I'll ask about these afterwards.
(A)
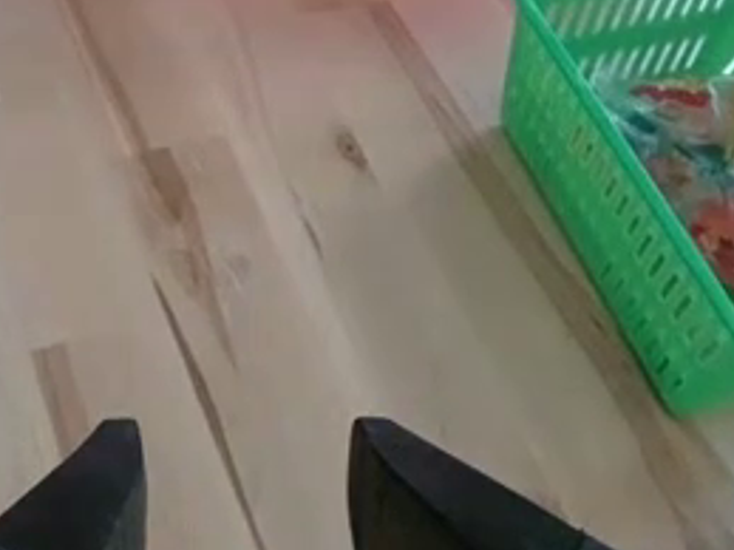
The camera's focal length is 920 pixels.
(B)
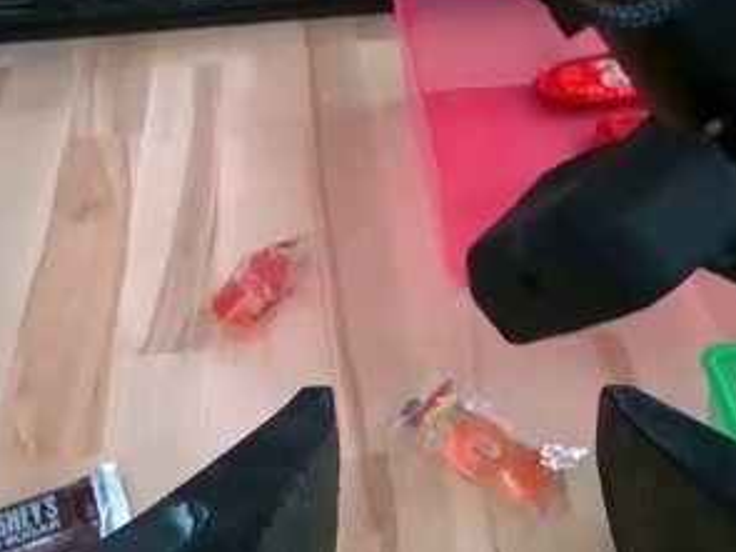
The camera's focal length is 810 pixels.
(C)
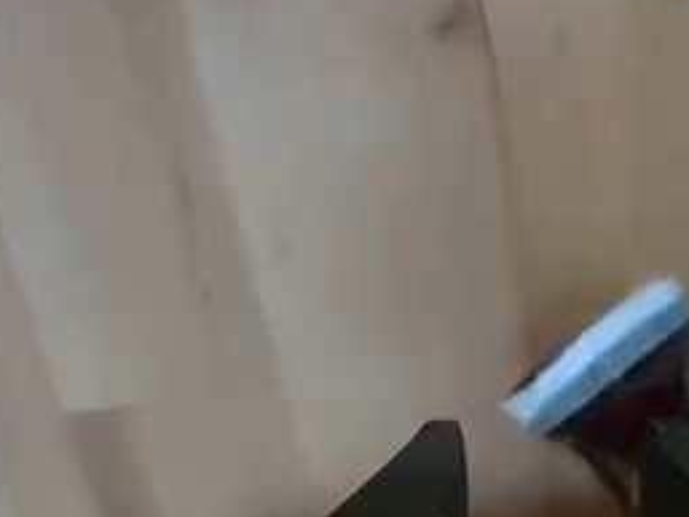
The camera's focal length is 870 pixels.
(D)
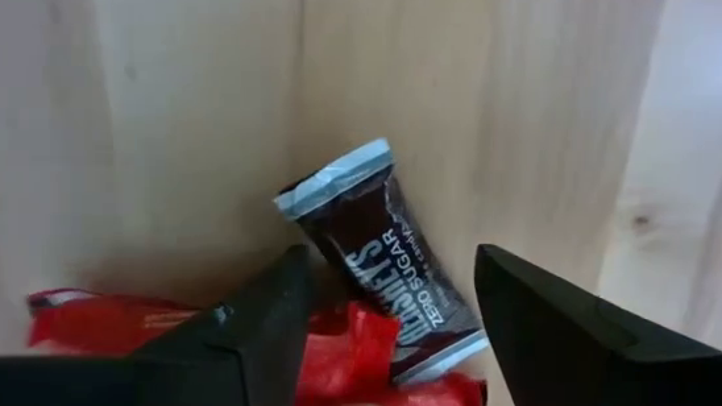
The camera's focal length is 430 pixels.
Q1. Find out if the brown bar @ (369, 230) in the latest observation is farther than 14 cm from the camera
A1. No.

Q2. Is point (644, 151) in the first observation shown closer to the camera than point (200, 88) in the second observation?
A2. Yes.

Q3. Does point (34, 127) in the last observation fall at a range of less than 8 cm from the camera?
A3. No.

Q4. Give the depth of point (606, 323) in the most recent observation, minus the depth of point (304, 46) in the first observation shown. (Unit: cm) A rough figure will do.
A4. -29 cm.

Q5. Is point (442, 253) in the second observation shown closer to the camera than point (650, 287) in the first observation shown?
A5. No.

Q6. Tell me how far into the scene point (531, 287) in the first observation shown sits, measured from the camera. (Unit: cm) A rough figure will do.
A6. 32 cm.

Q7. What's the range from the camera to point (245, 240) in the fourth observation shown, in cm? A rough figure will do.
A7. 11 cm.

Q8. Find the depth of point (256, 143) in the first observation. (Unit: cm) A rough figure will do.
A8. 33 cm.

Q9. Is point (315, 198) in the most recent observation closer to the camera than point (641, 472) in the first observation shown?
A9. Yes.

